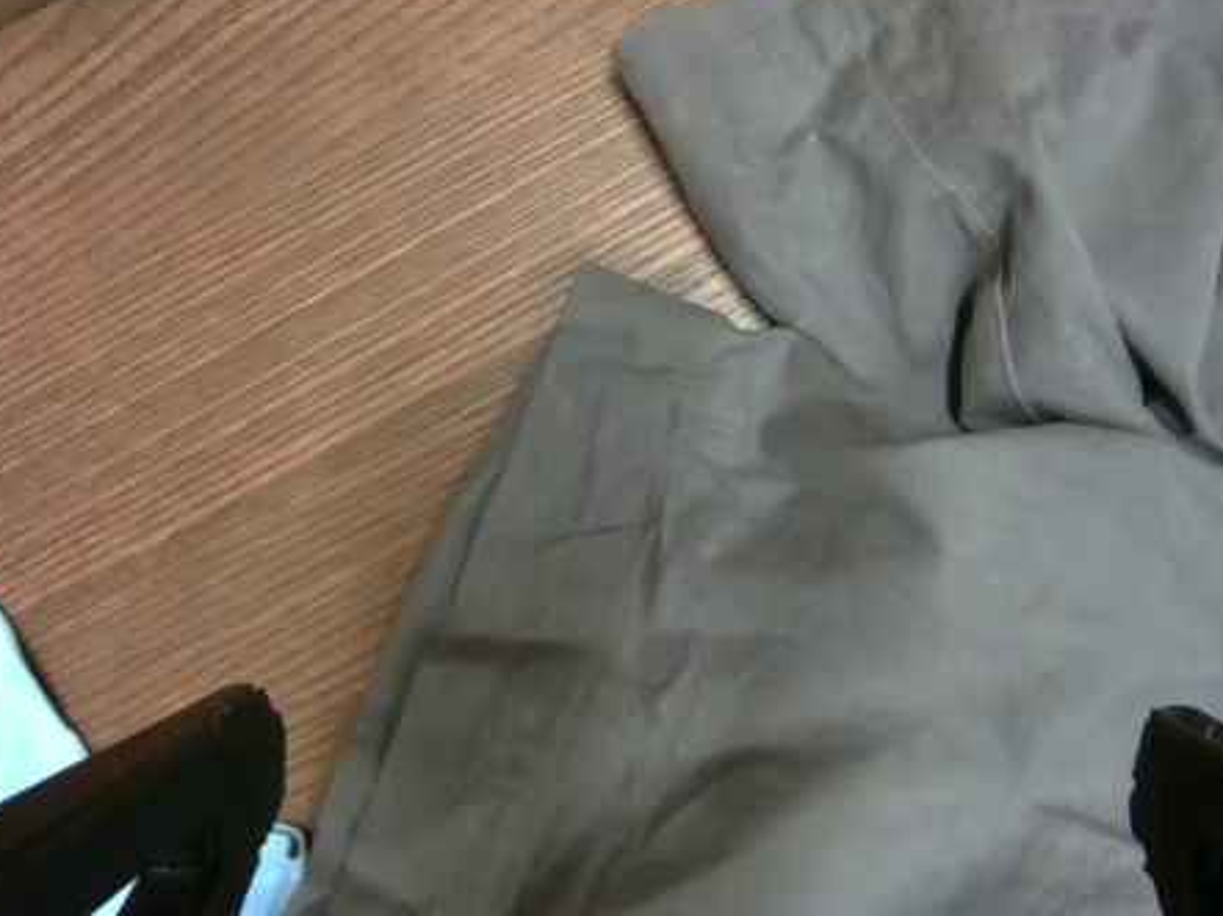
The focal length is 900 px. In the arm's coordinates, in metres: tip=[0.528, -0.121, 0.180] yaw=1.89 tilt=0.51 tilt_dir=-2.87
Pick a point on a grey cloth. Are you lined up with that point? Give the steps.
Grey cloth: pixel (1138, 446)
Spot straight below the gripper: (693, 559)
Error right in the image ≈ 0.140 m
Error up in the image ≈ 0.036 m
Image right, in the arm's axes = (cos(yaw), sin(yaw)) = (cos(1.89), sin(1.89)) = (-0.314, 0.949)
Image up, in the arm's axes = (-sin(yaw), cos(yaw)) = (-0.949, -0.314)
Move = error right * image right + error up * image up = 0.140 * (-0.314, 0.949) + 0.036 * (-0.949, -0.314) = (-0.078, 0.122) m
Target = tip + move = (0.528, -0.121) + (-0.078, 0.122) = (0.450, 0.001) m
Distance to move = sqrt((-0.078)^2 + 0.122^2) = 0.145 m
Lined up (within 0.02 m)? 0.145 >= 0.02, so no
